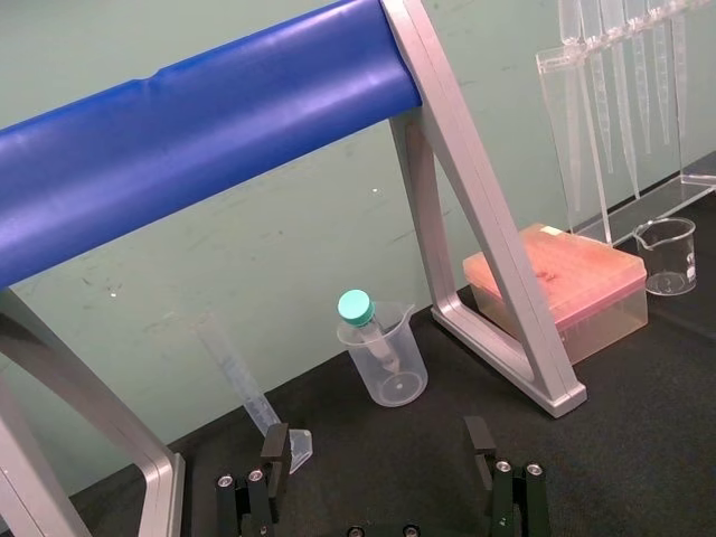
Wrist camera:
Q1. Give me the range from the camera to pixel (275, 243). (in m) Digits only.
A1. 0.678

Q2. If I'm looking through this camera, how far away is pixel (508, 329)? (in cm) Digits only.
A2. 35.9

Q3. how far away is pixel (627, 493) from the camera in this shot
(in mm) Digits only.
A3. 219

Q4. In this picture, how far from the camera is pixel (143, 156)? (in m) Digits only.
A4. 0.233

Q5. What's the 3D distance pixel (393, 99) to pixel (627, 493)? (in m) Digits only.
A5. 0.240

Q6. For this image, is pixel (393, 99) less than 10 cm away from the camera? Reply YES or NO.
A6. NO.

